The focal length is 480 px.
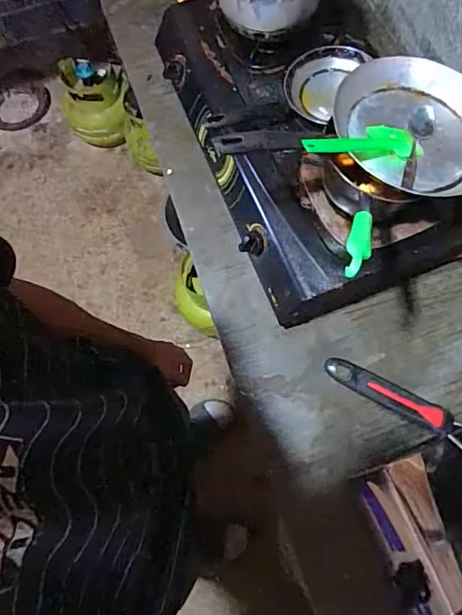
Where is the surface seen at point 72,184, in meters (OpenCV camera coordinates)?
(-0.531, -0.420, 1.622)

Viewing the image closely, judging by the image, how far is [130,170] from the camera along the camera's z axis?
161.3 cm

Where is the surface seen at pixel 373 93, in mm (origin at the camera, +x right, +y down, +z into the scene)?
(218, -328, 697)

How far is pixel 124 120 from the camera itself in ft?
4.871

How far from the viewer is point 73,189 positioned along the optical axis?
1.619 metres

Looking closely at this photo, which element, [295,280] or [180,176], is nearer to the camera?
[295,280]

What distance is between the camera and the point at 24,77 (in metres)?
1.669

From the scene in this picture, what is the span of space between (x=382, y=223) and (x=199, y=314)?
0.656 metres

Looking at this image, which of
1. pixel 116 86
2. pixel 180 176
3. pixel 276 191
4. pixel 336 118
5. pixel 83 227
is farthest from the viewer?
pixel 83 227

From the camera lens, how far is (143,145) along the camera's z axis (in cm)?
146.7

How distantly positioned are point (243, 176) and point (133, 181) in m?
0.901

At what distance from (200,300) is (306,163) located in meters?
0.600

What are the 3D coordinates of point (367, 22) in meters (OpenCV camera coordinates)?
(0.302, -0.629, 0.992)

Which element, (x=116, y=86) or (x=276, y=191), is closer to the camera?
(x=276, y=191)

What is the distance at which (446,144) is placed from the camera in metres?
0.677

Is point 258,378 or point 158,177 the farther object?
point 158,177

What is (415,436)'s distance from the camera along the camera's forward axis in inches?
29.71

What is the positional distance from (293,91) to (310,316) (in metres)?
0.397

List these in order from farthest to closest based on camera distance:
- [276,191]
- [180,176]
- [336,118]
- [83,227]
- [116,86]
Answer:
[83,227], [116,86], [180,176], [276,191], [336,118]

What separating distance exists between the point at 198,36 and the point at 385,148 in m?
0.463

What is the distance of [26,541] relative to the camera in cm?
26.8

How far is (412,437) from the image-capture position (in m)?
0.754

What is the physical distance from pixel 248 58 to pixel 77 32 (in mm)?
1172
